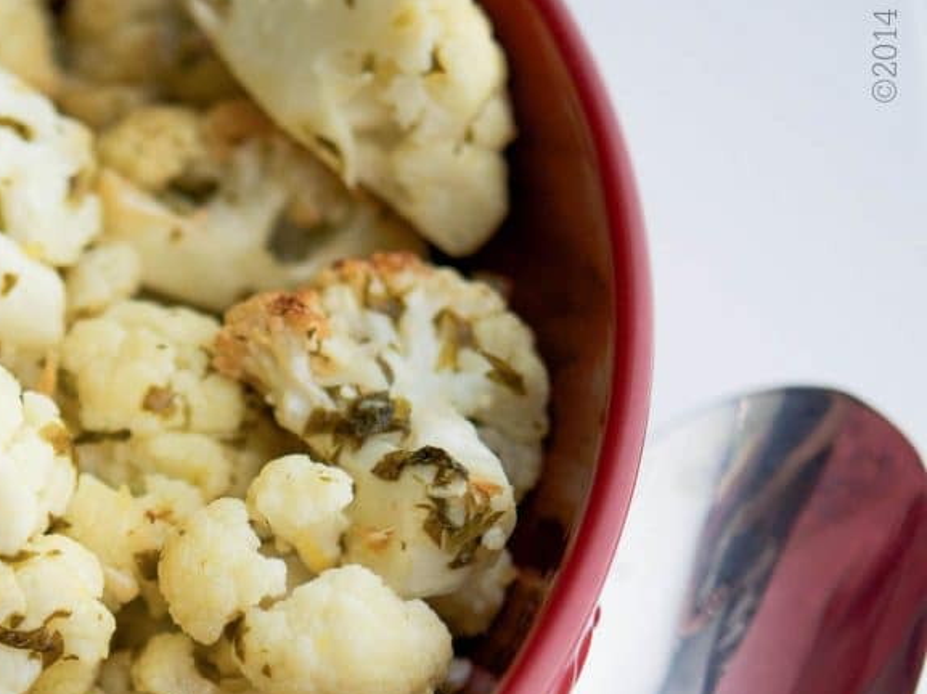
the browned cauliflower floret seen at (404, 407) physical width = 3.4 cm
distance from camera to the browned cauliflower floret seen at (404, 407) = 43.9 cm
